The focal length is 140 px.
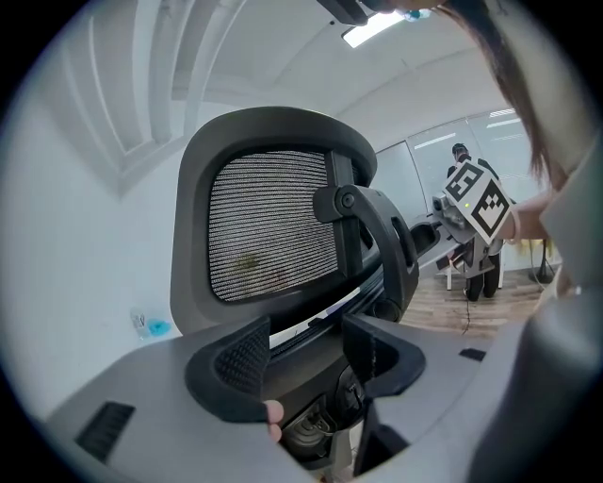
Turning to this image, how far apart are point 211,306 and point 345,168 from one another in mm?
150

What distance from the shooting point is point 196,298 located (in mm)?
84

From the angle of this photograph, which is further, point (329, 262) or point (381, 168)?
point (381, 168)

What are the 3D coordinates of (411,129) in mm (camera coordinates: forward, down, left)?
(1557, -1804, -1716)

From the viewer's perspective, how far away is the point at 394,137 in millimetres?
1782

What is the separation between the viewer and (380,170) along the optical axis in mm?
2192

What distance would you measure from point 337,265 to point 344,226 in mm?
32

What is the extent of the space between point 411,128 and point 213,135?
2.893 m

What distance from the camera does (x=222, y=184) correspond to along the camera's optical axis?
9.4 centimetres

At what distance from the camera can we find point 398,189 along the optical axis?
81.47 inches

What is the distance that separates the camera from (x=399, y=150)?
1854mm

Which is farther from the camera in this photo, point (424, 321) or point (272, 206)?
point (424, 321)

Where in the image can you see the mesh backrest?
(274, 236)

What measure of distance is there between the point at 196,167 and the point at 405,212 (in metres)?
2.742

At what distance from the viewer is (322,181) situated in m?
0.112

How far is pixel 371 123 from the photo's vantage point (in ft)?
6.261

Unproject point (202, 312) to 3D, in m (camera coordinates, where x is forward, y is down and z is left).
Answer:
(0.085, 0.050, 0.073)

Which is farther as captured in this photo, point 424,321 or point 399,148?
point 399,148
